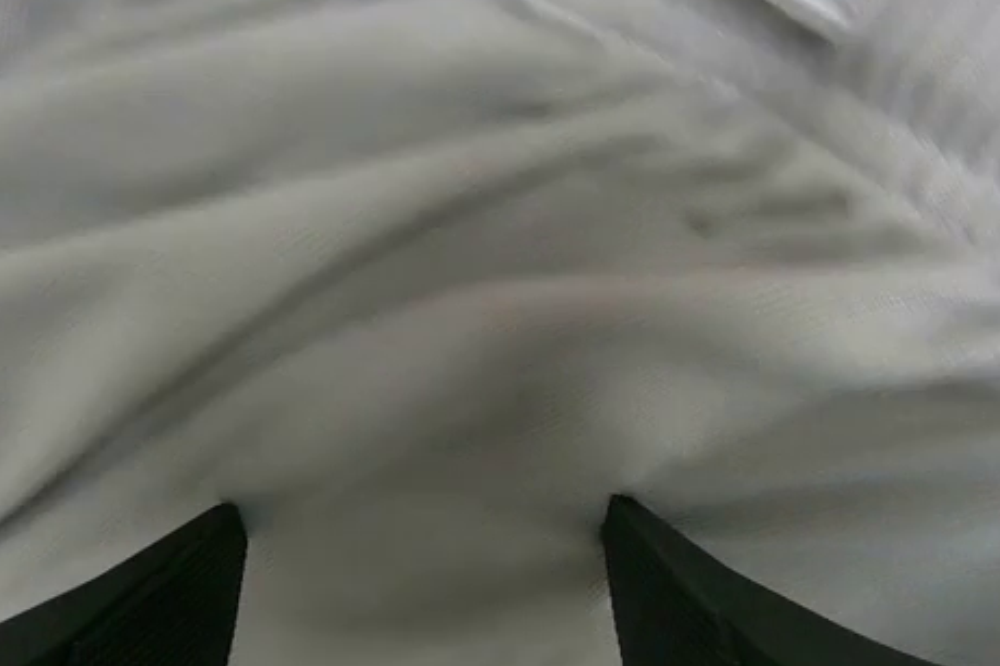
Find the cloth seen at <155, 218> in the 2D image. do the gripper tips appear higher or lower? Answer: lower
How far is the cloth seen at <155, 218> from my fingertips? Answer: ~67 millimetres
